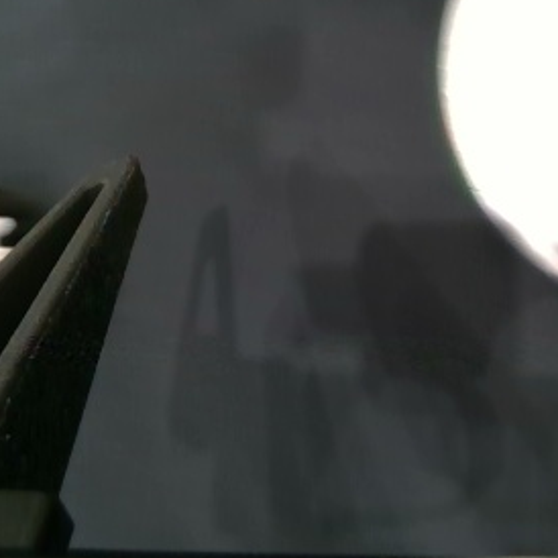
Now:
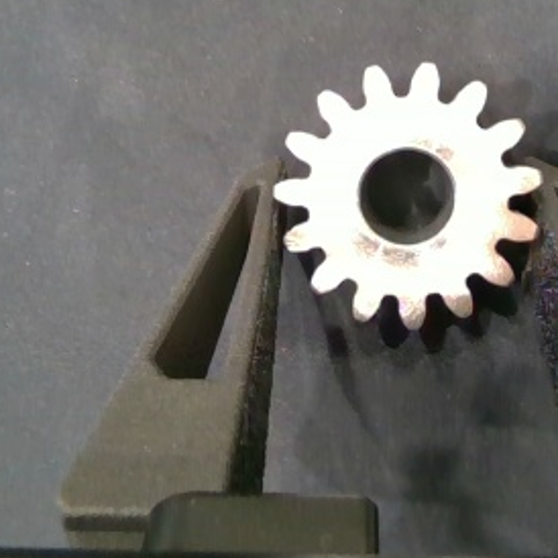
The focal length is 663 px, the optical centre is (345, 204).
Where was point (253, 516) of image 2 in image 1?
on the gripper
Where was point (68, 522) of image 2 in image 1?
on the gripper
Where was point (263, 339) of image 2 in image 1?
on the gripper
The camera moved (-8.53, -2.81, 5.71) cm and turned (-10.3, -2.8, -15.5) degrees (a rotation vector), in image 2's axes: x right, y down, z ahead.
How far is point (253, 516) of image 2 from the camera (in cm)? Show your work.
Match in image 1: it moves with the camera, so can't triangulate
Estimated depth: about 6.0 cm
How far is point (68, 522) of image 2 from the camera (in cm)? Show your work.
Match in image 1: it moves with the camera, so can't triangulate
Estimated depth: about 6.4 cm
